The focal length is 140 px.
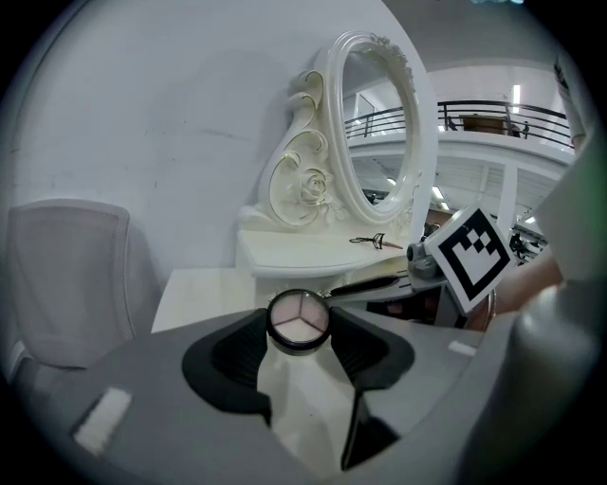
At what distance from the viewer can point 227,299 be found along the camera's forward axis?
7.68 inches

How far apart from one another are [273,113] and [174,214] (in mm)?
262

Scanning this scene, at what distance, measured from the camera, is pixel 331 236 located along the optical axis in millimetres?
333

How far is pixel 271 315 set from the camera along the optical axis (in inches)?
3.66

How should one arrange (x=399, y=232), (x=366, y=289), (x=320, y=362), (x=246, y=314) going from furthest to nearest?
(x=399, y=232), (x=366, y=289), (x=320, y=362), (x=246, y=314)

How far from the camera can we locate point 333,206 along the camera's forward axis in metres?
0.315

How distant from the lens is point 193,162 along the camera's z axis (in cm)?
18.9

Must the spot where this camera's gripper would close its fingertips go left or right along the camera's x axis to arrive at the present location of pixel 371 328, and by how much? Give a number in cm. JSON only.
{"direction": "right", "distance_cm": 2.7}

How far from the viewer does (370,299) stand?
12.3 centimetres

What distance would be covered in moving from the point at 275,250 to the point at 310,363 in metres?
0.143

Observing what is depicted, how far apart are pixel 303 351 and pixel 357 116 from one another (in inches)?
220.93

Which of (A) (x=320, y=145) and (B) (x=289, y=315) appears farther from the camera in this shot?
(A) (x=320, y=145)

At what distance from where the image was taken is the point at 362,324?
2.57 inches

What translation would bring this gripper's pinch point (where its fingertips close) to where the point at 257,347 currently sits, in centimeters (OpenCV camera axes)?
(-3.5, 1.4, -3.4)

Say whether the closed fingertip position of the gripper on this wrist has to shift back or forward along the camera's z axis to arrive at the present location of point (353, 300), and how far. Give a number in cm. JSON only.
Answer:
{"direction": "forward", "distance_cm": 2.6}

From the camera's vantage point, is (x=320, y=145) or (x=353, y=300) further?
(x=320, y=145)

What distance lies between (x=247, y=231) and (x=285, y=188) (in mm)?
103

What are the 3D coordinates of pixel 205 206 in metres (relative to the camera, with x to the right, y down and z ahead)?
(-0.168, -0.061, 0.221)

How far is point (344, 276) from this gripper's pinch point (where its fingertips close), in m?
0.128

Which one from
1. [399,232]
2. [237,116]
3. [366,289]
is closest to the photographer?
[366,289]

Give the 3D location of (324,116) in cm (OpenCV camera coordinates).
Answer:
(4.6, -23.5, 21.9)

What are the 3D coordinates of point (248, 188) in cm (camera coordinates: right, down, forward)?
(-9.8, -9.8, 24.8)

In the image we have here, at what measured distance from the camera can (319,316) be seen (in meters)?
0.095

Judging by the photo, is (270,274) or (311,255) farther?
(311,255)

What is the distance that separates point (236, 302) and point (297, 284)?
0.105m

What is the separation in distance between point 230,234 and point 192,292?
0.124 m

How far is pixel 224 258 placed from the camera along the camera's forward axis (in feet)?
0.875
